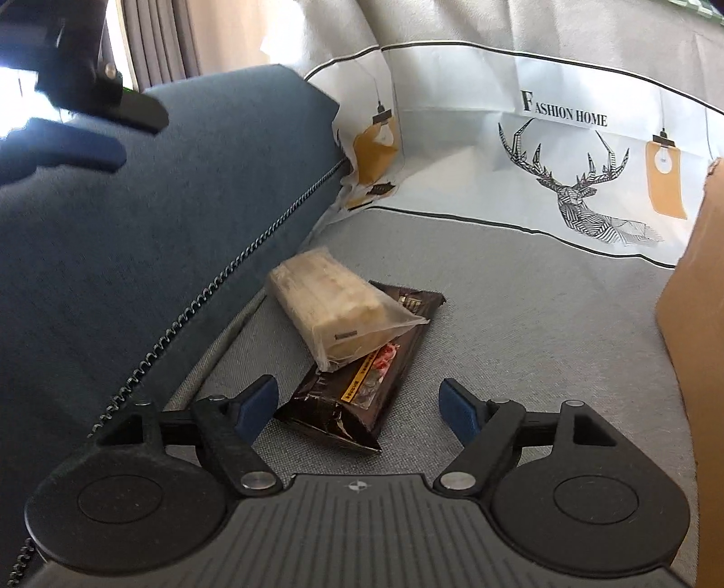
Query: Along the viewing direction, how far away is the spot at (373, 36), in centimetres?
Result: Approx. 31.3 cm
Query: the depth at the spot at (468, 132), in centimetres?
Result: Approx. 36.2 cm
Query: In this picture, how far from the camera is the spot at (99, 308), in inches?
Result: Approx. 4.7 in
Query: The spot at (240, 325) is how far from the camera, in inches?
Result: Approx. 8.8 in
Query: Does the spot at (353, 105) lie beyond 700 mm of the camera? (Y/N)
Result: N
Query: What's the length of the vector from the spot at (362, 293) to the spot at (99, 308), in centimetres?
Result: Approx. 12.7 cm
